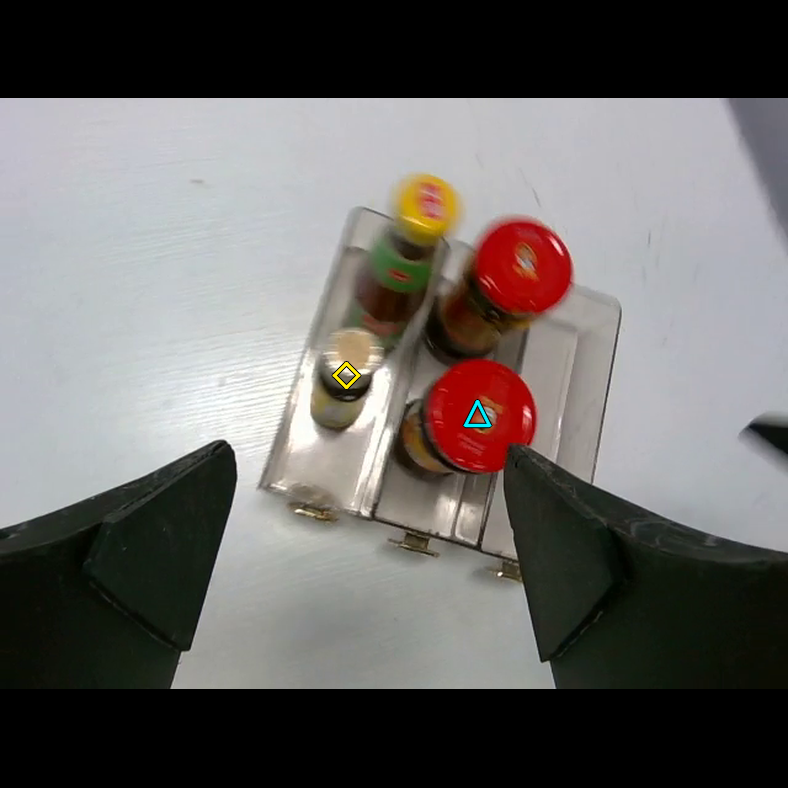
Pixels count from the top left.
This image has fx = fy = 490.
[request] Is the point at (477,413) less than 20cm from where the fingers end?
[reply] yes
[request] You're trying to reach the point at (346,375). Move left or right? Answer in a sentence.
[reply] With the gripper as reference, the point at (346,375) sits to the left.
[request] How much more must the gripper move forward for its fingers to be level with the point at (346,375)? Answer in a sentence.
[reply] The approach depth from the fingertips to the point at (346,375) is about 8.9cm.
